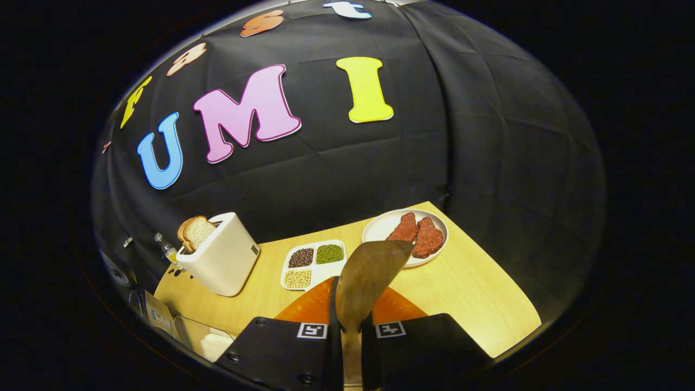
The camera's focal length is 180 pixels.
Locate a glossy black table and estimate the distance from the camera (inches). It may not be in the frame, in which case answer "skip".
skip

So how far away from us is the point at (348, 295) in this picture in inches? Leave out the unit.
3.3

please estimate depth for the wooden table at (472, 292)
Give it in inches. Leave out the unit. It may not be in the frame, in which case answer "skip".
8.4

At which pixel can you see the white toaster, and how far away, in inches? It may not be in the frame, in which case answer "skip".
(219, 254), 11.9 in

